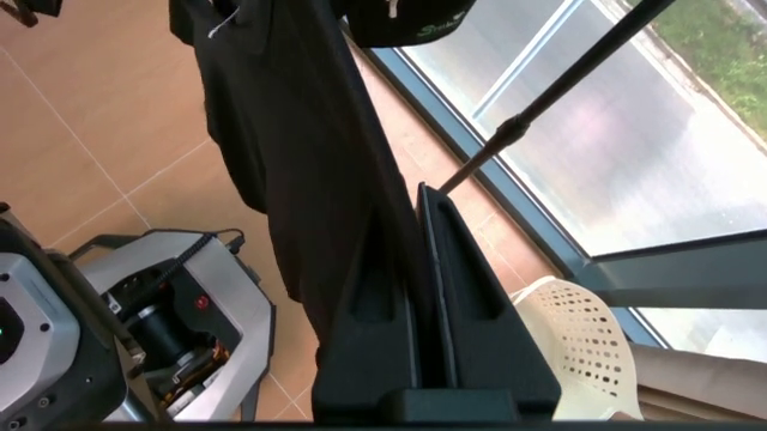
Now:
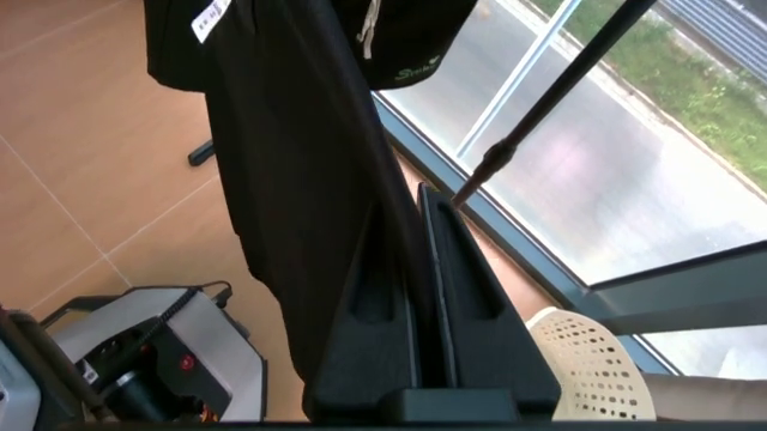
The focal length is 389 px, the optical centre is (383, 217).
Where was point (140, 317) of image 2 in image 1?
[159, 258]
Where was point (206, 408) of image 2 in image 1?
[218, 344]
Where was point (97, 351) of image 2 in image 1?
[120, 285]
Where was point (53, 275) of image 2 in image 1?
[77, 213]
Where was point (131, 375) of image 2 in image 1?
[151, 309]
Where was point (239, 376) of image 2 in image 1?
[249, 318]
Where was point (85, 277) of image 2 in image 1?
[107, 216]
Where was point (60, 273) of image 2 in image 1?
[83, 211]
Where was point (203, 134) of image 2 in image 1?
hidden
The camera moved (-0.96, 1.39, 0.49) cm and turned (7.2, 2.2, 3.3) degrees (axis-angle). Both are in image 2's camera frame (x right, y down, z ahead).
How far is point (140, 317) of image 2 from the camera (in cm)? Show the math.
Match in image 1: (159, 258)
Lens distortion: small
With the camera's turn undone = (159, 258) rotated by (-7.2, -2.2, -3.3) degrees = (137, 324)
Parallax in y = 324 − 317 = 7 px, too small to triangulate
Depth by eye ≈ 87.6 cm
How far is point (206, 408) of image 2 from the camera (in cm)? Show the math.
Match in image 1: (218, 344)
Lens distortion: small
With the camera's turn undone = (218, 344) rotated by (-7.2, -2.2, -3.3) degrees = (200, 414)
Parallax in x = 200 − 206 = -6 px, too small to triangulate
Depth by eye ≈ 89.6 cm
